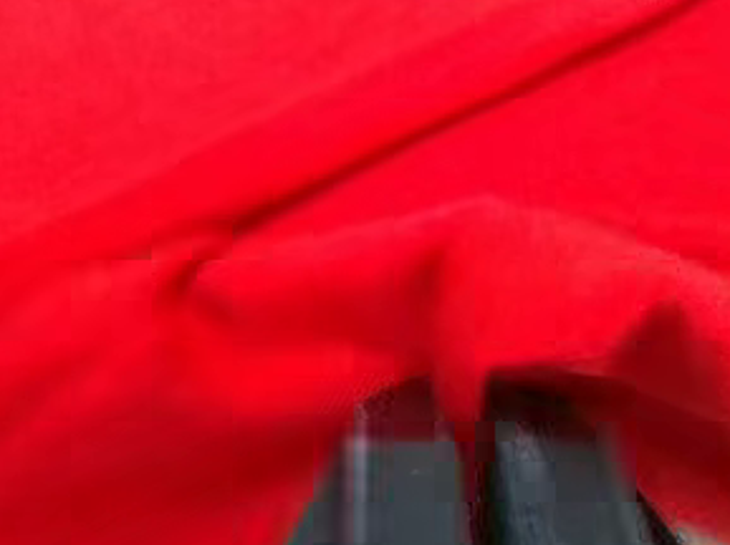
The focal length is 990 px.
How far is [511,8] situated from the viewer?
0.390ft

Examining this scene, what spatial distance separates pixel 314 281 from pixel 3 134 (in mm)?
55

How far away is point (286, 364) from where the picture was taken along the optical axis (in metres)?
0.10

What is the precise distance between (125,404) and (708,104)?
0.07 metres

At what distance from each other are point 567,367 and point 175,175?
57 mm

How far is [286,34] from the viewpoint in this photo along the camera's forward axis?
0.414 ft

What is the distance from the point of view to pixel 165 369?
0.10m

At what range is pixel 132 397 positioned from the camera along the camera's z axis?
0.322ft

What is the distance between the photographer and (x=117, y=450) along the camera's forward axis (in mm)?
98

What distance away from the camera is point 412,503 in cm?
6.8

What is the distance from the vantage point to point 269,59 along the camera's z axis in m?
0.12

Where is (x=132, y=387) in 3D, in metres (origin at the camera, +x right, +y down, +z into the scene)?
(-0.023, 0.012, 0.099)

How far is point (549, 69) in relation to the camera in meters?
0.12

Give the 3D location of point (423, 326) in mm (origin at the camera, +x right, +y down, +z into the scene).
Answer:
(6, 5, 93)

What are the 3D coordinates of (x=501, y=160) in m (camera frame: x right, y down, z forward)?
(0.016, -0.012, 0.113)

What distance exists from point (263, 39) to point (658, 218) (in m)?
0.05
